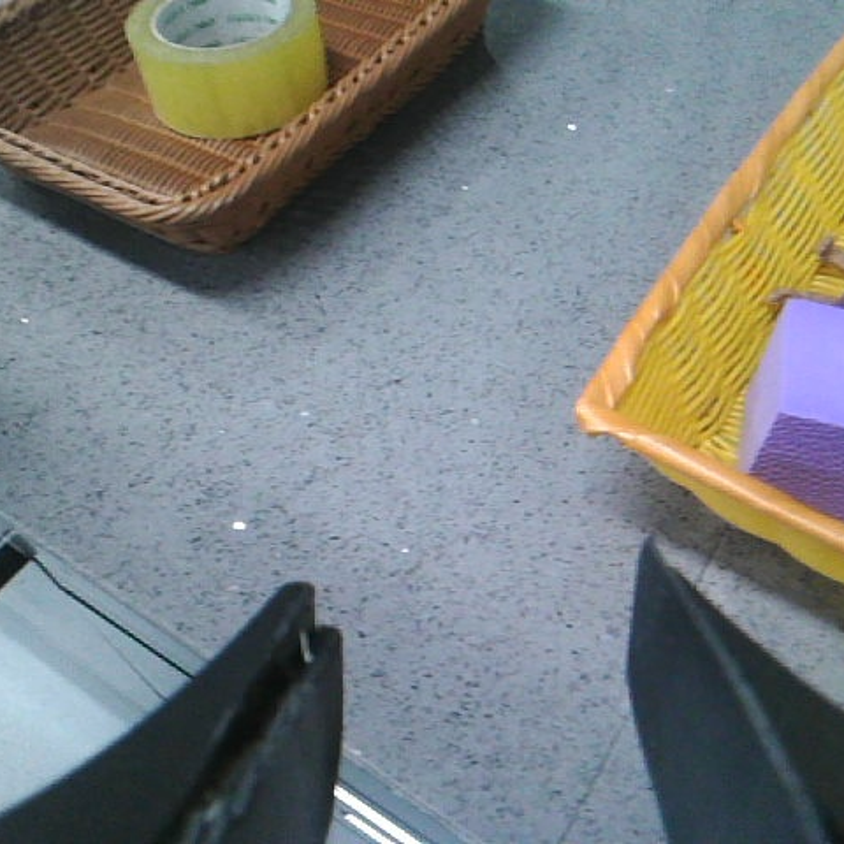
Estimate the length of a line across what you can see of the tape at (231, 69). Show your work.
Physical size ≈ 10.6 cm
Opposite edges: (139, 69), (326, 69)
Size in pixels = 326 − 139 = 187 px
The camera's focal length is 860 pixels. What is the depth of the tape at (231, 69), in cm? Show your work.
Depth = focal length × physical size ÷ size in pixels = 860 × 10.6 ÷ 187 = 48.7 cm
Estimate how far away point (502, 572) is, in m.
0.352
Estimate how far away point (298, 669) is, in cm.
9.3
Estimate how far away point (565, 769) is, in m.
0.305
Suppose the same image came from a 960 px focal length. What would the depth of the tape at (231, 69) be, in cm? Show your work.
Depth = focal length × physical size ÷ size in pixels = 960 × 10.6 ÷ 187 = 54.4 cm
